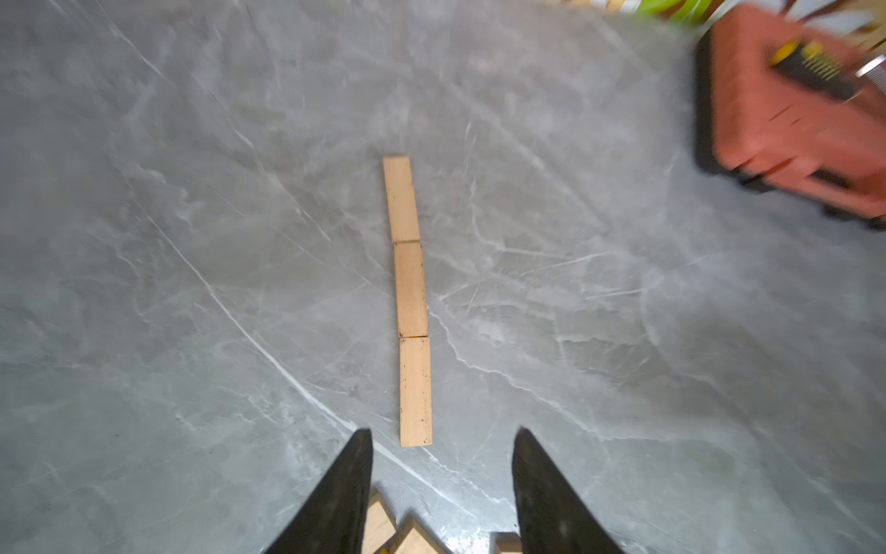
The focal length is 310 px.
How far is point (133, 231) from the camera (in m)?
0.246
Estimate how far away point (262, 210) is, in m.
0.267
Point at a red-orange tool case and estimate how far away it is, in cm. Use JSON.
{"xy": [792, 139], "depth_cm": 31.4}
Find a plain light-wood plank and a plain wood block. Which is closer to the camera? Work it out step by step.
Plain light-wood plank: at (416, 422), depth: about 23.8 cm
Plain wood block: at (407, 250), depth: about 26.5 cm
Depths: 23.8 < 26.5
Closer: plain light-wood plank
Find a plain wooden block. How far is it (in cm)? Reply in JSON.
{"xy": [380, 529], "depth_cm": 22.0}
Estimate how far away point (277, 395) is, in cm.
23.9
